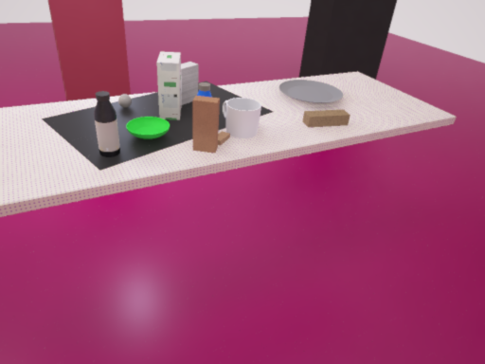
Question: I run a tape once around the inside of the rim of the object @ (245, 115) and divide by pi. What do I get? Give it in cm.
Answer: 9.1 cm.

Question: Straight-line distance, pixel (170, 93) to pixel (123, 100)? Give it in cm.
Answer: 16.8 cm.

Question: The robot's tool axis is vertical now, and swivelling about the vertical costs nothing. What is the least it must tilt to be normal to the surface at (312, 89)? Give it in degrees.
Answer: 2°.

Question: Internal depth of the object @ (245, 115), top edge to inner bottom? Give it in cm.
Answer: 8.1 cm.

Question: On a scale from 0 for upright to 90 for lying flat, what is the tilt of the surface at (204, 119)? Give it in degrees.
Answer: 0°.

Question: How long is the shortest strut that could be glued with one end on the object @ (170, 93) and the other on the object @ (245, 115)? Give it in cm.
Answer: 12.3 cm.

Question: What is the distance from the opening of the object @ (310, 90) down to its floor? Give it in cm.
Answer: 1.2 cm.

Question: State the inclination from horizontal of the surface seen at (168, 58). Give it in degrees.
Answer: 1°.

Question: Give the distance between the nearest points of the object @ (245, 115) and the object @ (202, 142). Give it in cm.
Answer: 7.6 cm.

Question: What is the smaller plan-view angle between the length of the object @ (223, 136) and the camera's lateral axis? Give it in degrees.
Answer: 65°.

